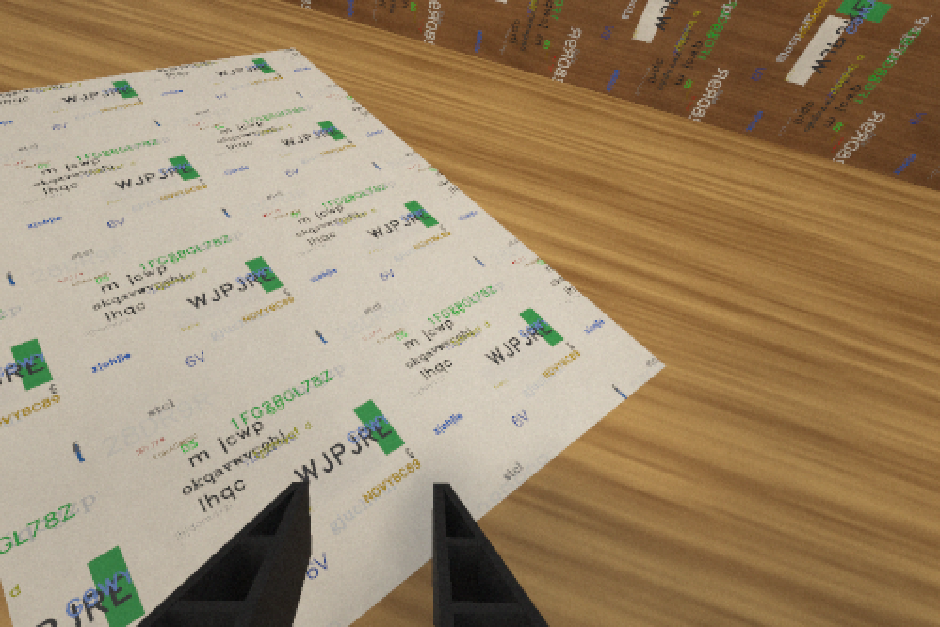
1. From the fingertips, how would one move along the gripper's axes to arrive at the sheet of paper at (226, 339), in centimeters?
Left: 5.8 cm, then up: 1.7 cm, then forward: 7.4 cm
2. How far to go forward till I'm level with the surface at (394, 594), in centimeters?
1.5 cm
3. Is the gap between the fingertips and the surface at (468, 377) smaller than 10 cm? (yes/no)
Yes
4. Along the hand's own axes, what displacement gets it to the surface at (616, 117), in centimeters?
Right: 14.1 cm, then up: 11.0 cm, then forward: 26.1 cm
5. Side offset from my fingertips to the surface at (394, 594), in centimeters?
Right: 0.4 cm
